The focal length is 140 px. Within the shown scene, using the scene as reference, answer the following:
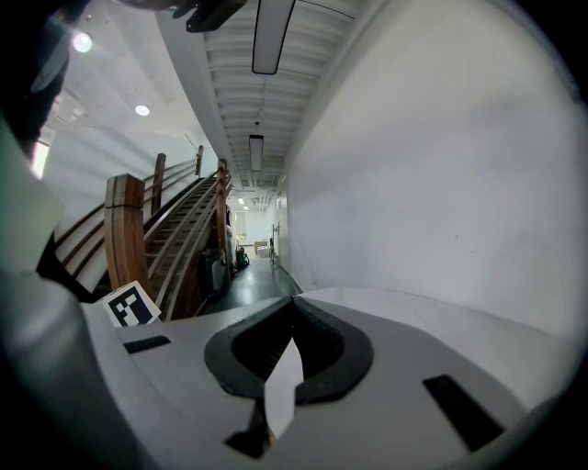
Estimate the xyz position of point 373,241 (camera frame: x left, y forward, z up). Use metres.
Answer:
(-0.390, 0.673, -0.043)

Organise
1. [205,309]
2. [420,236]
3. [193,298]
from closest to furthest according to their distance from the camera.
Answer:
[420,236] → [193,298] → [205,309]

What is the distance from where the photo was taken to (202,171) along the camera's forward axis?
3.55m

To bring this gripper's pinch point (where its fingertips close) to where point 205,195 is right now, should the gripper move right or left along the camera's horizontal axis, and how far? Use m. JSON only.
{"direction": "left", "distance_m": 1.109}

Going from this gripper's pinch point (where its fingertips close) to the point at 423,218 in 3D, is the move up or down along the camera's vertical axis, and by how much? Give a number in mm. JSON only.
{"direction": "up", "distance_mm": 107}

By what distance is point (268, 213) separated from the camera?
3.84 metres

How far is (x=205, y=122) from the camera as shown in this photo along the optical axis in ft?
3.77

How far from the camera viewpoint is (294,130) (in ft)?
5.94

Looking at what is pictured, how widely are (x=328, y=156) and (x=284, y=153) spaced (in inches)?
70.41

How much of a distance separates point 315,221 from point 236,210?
10.165 feet

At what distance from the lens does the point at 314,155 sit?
1.26 metres

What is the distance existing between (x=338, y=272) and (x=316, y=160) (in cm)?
103.1

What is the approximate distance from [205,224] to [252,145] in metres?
1.29

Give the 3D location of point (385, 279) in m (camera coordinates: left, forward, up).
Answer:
(-0.426, 0.601, -0.226)

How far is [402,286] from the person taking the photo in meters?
0.50

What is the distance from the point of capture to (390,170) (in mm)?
522

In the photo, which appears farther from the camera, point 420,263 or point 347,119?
point 347,119

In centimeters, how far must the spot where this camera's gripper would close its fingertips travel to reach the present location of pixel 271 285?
236.0

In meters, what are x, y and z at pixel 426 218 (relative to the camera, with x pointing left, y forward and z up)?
(-0.462, 0.395, 0.053)

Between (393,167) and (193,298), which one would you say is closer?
(393,167)

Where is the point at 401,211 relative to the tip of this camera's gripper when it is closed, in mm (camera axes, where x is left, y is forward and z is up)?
(-436, 396, 145)

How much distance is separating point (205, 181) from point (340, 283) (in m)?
1.79

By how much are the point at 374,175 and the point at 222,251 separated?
6.987 feet

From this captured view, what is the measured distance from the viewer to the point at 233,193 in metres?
3.46

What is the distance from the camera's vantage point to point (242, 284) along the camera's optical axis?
2312mm

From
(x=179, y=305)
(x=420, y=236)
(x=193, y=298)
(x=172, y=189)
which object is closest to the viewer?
(x=420, y=236)

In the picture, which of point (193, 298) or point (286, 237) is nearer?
point (193, 298)
